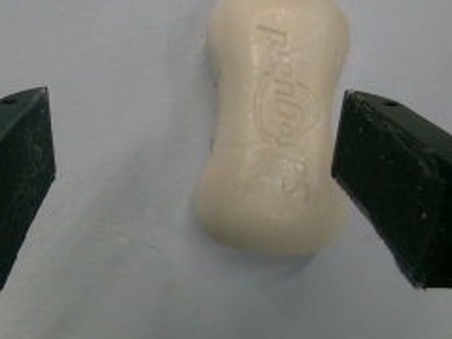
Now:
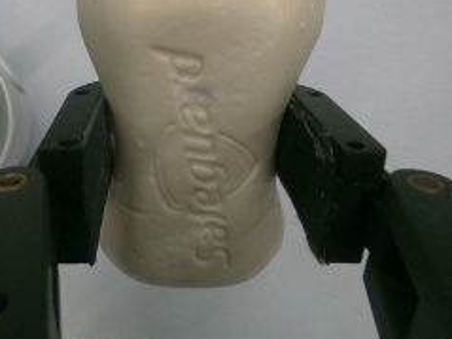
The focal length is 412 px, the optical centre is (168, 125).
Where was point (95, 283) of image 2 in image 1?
out of view
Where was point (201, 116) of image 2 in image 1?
moved
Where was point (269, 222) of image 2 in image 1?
moved
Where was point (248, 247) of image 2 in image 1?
moved
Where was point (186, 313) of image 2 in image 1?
out of view
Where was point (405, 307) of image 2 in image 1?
on the gripper
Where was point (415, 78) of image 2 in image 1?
out of view
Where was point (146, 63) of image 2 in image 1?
moved
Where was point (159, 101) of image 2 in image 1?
moved
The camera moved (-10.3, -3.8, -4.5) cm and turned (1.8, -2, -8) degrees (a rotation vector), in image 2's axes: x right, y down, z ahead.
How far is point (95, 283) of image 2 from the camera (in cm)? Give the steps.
Match in image 1: out of view, so can't triangulate
Depth ≈ 20.8 cm
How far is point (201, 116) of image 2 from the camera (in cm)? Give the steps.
Match in image 1: it moved, so can't triangulate
Depth ≈ 8.9 cm
